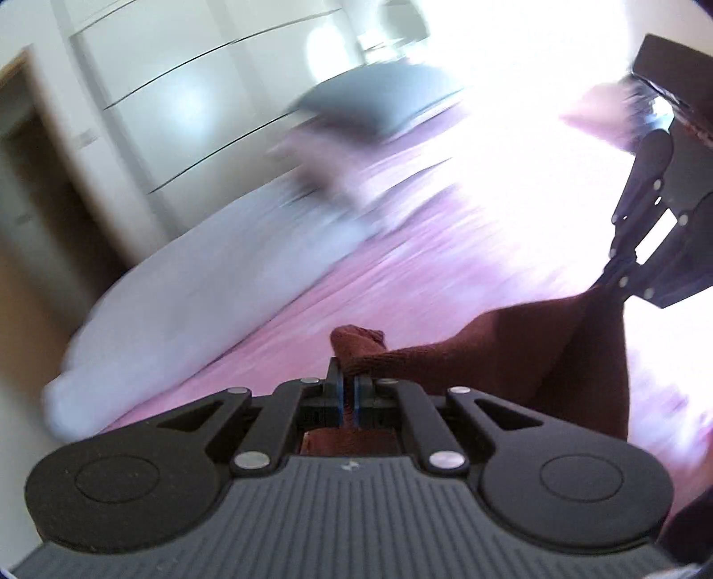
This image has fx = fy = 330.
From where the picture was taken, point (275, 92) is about 2.02 m away.
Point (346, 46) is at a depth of 2.09 m.
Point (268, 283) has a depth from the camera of 0.78 m.
